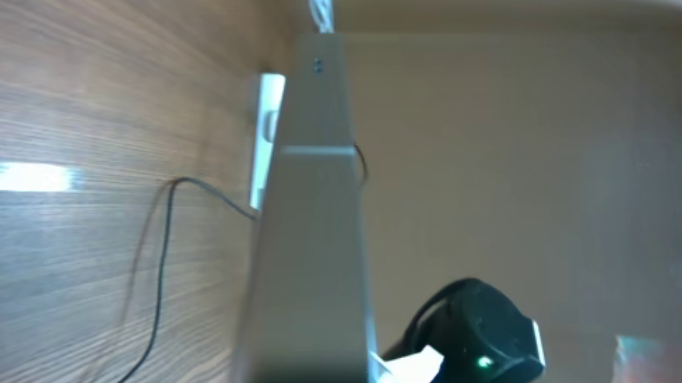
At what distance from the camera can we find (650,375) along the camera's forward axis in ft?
7.923

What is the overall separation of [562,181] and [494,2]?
1.301 ft

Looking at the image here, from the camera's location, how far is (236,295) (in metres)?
0.643

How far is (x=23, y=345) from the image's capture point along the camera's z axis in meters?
0.293

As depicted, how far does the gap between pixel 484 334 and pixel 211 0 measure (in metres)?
0.443

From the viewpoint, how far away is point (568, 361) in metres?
0.986

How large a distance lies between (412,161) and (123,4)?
0.764 m

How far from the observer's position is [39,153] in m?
0.295

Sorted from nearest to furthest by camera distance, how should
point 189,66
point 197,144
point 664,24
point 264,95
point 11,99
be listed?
1. point 11,99
2. point 189,66
3. point 197,144
4. point 264,95
5. point 664,24

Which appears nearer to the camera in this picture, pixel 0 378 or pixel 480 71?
pixel 0 378

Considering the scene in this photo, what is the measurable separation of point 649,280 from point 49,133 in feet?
3.568

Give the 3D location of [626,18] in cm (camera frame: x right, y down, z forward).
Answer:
(56.2, -34.0, 92.6)

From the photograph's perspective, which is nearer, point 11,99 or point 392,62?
point 11,99

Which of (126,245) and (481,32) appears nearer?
(126,245)

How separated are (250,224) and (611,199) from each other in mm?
759

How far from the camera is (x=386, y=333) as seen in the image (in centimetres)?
105.2

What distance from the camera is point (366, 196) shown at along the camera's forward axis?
3.486ft

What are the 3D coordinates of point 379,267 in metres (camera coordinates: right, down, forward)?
(0.087, 0.176, 1.054)

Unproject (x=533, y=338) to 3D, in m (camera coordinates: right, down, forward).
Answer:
(0.126, 0.097, 0.304)

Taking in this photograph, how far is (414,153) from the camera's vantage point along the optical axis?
104.2 centimetres

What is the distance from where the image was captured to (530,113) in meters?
0.997

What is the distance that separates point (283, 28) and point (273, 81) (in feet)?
0.394

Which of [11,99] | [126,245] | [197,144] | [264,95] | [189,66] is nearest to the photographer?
[11,99]
